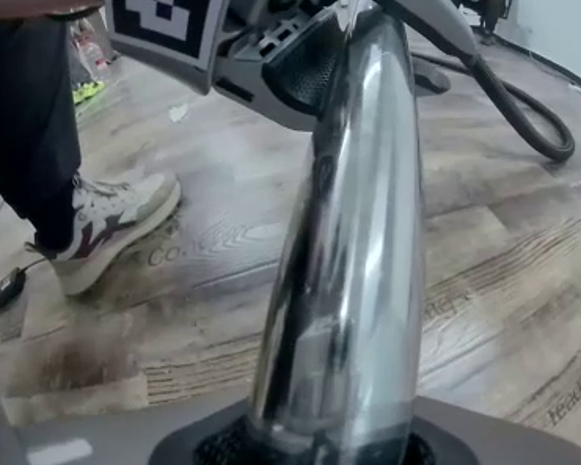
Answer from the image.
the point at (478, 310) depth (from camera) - 24 centimetres.
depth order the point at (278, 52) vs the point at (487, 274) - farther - The point at (487, 274).
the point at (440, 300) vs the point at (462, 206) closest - The point at (440, 300).
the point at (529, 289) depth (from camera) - 24 centimetres.
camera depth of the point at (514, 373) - 18 centimetres.
